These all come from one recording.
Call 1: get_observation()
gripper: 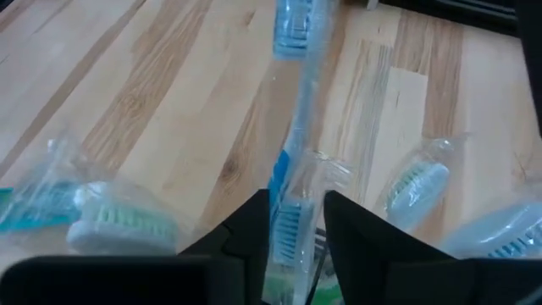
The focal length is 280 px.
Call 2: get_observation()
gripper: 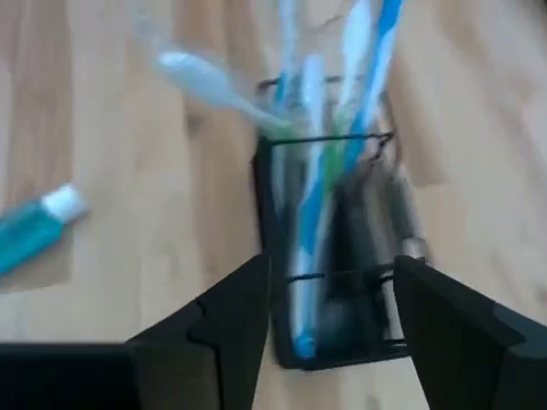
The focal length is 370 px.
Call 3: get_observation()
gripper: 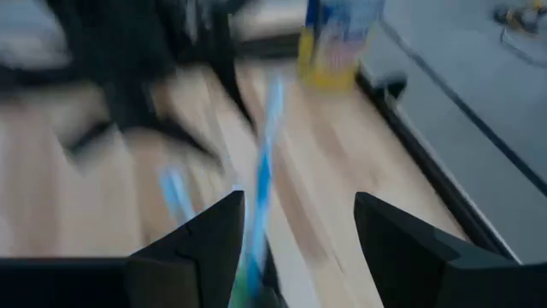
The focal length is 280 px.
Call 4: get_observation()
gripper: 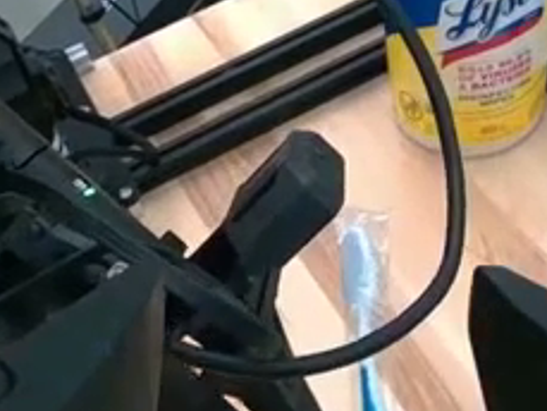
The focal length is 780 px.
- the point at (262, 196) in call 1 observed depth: 9.7cm
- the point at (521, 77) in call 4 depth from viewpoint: 50.7cm
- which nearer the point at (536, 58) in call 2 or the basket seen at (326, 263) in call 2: the basket seen at (326, 263) in call 2
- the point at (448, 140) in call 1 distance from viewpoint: 27.9cm
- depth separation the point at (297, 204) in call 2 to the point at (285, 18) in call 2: 14.9cm
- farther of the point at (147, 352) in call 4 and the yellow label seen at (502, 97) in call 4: the yellow label seen at (502, 97) in call 4
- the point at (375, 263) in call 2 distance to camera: 20.3cm
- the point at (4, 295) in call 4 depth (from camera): 23.2cm
